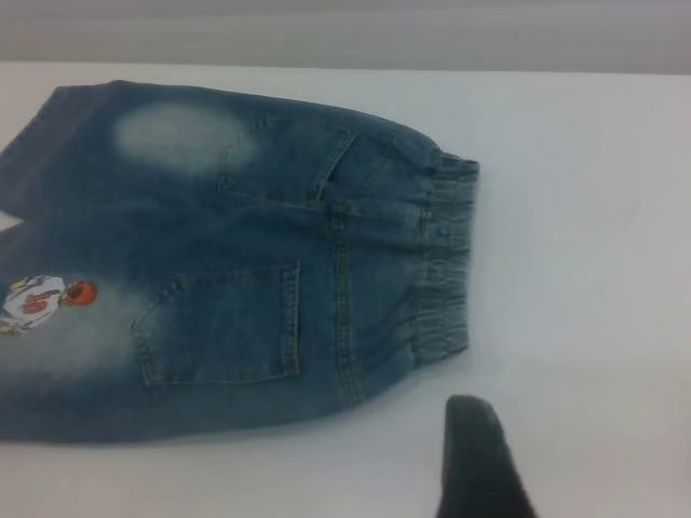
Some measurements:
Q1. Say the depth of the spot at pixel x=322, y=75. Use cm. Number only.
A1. 70.6

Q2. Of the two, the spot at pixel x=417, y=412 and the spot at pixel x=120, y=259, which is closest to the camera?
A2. spot at pixel x=417, y=412

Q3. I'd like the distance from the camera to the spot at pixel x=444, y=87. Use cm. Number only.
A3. 67.0

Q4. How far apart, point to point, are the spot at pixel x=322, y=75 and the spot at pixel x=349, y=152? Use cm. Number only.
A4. 13.8

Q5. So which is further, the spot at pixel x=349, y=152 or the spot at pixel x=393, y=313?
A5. spot at pixel x=349, y=152

